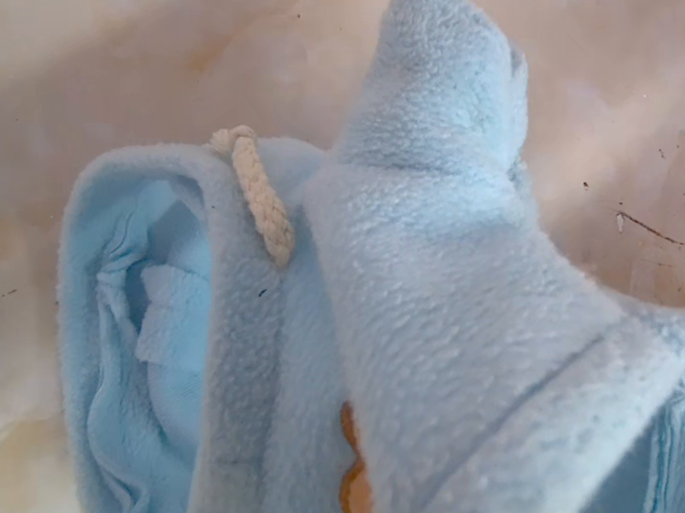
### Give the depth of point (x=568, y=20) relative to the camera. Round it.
24cm

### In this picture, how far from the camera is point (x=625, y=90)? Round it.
24cm

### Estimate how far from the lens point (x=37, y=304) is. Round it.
20cm

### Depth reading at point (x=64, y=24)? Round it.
20cm

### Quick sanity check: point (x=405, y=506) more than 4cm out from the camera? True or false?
true

